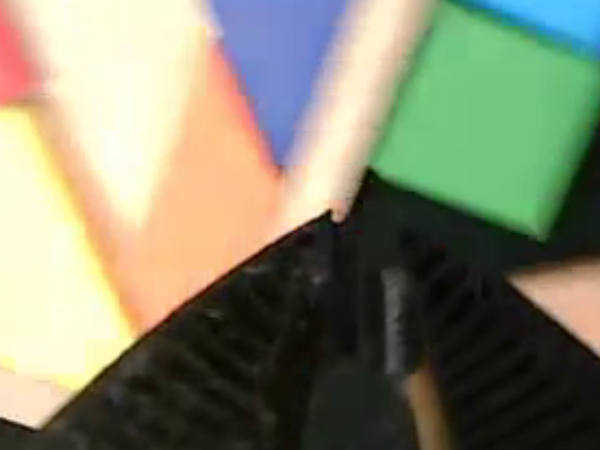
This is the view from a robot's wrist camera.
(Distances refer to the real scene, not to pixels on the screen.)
Point column 198, row 372 lies at a distance from point column 270, row 403 of about 0.9cm.
Relative to the camera, point column 198, row 372 sits at a depth of 10.5cm.
As the crow flies, point column 551, row 94 to point column 105, row 448 is 12.1cm.
Of point column 270, row 403 and point column 546, row 85, the one nearer the lens is point column 270, row 403.
The vector from point column 416, row 122 to point column 546, row 85 has a length of 2.6cm.
From the camera's viewpoint, the farther of point column 551, row 94 and point column 105, row 448 is point column 551, row 94.
The camera depth at point column 416, row 122 is 19.1cm.
